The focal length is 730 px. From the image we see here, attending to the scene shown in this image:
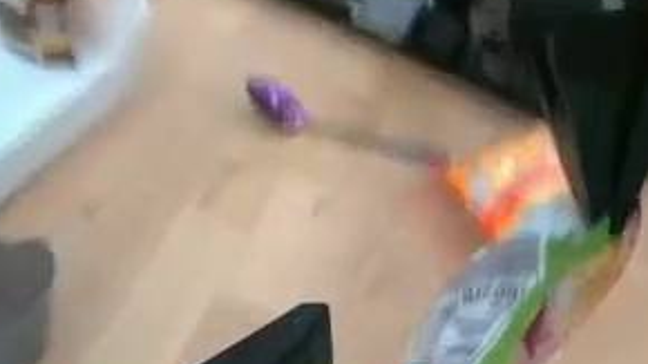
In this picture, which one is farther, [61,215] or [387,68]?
[387,68]

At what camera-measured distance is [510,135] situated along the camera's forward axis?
62.2 centimetres

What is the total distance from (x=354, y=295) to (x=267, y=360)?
0.424 meters

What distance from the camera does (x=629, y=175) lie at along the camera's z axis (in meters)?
0.200

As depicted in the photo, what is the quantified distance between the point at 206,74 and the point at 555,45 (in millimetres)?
436

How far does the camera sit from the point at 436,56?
641mm

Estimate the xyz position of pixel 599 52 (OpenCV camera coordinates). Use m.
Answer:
(0.074, -0.035, 0.186)

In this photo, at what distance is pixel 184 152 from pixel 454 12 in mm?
259

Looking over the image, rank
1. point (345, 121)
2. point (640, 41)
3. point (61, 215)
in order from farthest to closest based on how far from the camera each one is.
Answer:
1. point (345, 121)
2. point (61, 215)
3. point (640, 41)

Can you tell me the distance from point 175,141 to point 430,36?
0.783ft

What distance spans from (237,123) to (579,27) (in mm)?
409

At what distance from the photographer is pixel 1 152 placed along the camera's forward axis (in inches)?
17.80

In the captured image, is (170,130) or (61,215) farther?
(170,130)

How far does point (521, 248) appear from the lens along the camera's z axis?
0.742 ft

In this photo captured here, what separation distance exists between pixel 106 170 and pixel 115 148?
20 millimetres

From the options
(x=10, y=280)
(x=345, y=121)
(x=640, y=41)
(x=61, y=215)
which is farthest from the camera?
(x=345, y=121)

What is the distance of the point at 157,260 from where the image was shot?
19.38 inches

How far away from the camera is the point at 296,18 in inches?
25.61

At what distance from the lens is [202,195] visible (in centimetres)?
52.8

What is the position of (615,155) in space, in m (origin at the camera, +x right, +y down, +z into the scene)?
(0.083, -0.008, 0.197)

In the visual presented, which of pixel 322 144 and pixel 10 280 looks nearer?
pixel 10 280

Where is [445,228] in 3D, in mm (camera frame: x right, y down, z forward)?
(95, 36, 551)

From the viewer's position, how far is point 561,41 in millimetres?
186
